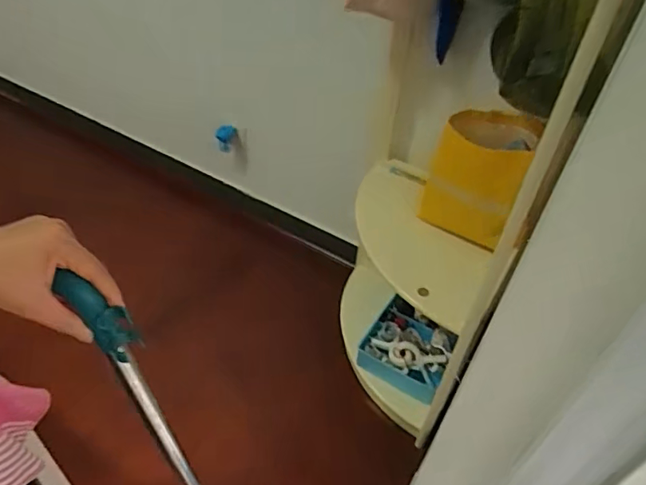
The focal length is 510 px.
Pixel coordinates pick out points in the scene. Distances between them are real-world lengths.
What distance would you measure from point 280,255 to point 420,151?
57.7 cm

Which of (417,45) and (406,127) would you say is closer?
(417,45)

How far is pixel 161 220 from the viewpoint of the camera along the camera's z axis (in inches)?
79.28

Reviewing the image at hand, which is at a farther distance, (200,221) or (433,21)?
(200,221)

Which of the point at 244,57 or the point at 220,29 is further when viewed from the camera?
the point at 244,57

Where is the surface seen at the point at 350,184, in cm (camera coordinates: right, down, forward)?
(10.5, -22.2, 195.5)

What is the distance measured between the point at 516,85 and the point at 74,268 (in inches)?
31.23

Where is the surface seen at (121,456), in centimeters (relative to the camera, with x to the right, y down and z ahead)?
(-44.9, 47.8, 112.6)

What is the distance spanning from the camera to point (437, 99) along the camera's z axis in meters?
1.430

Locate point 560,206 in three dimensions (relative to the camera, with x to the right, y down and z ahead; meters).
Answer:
(0.303, -0.046, 0.648)

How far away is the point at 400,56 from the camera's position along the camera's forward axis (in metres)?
1.286

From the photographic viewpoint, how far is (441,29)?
111.1cm

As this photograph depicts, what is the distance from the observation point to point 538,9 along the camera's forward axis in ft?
2.709

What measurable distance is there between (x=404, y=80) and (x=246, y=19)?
489 millimetres

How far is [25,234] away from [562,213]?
59.9cm

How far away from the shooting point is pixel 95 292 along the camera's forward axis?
39.8 centimetres

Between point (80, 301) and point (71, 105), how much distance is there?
71.84 inches

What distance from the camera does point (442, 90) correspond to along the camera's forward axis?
1387 millimetres

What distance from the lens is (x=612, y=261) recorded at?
2.127ft

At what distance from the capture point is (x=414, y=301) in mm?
1064

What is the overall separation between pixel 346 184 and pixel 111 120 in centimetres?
89.3

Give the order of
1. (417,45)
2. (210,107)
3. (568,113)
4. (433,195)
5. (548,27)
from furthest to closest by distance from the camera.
(210,107) > (417,45) > (433,195) > (548,27) > (568,113)

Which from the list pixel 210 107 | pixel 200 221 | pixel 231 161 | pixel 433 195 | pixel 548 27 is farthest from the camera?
pixel 200 221
